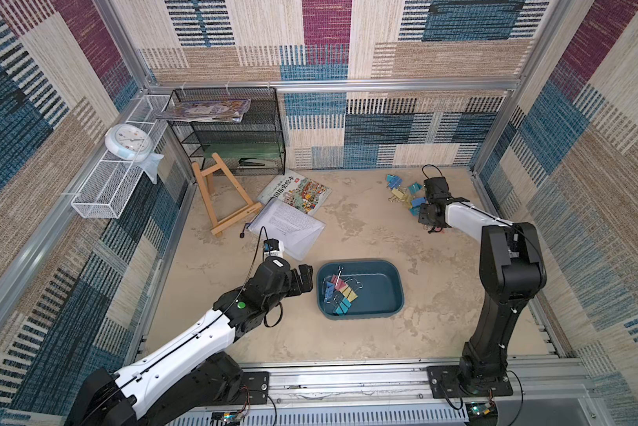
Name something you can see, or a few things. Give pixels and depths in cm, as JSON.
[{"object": "teal plastic storage box", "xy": [384, 298], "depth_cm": 89.3}, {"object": "magazine on shelf top", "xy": [233, 110], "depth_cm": 88.3}, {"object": "wooden easel stand", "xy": [252, 207], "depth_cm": 105.0}, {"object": "teal binder clip pile", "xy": [415, 187], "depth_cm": 110.6}, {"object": "black wire shelf rack", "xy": [257, 140], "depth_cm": 113.9}, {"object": "yellow binder clip pile", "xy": [397, 195], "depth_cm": 113.3}]
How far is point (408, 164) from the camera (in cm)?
125.5
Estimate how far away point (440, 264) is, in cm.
96.2
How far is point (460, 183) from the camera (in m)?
1.20
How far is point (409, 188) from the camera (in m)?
1.15
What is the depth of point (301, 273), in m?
0.74
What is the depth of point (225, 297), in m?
0.58
